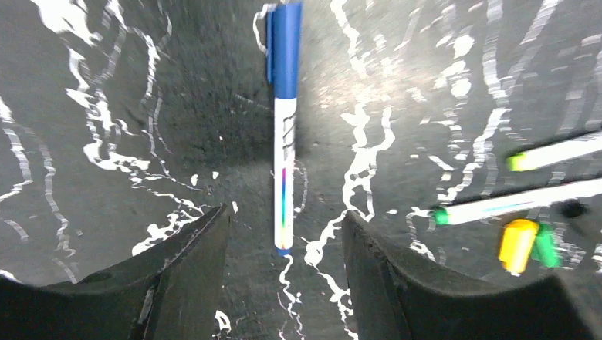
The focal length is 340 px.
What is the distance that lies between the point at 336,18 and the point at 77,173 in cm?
13.6

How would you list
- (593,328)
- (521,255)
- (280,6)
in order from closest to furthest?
1. (593,328)
2. (280,6)
3. (521,255)

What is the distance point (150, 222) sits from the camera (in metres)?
0.174

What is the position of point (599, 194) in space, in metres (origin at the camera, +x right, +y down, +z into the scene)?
(0.177, 0.015, 0.202)

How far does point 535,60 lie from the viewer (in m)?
0.150

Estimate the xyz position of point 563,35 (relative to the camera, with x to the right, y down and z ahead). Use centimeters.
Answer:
(11.3, -5.8, 14.6)

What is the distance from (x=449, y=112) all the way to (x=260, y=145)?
3.56 inches

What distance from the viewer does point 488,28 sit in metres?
0.140

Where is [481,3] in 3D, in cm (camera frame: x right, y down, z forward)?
(7.2, -6.6, 13.4)

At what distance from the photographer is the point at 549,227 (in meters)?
0.214

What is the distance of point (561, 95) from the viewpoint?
0.162 metres

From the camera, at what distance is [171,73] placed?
0.438 ft

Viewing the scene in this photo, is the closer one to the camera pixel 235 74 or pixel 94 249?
pixel 235 74

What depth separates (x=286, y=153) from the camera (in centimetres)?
15.5

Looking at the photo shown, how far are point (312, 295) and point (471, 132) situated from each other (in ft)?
0.458

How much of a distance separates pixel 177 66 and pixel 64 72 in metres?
0.045

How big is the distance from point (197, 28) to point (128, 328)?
0.351 feet

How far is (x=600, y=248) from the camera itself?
23.2cm

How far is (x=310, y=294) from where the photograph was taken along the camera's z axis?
8.78 inches

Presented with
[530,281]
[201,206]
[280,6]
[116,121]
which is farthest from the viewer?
[530,281]

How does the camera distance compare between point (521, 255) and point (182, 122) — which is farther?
point (521, 255)

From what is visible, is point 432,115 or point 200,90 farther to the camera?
point 432,115

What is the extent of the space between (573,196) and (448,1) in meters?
0.146
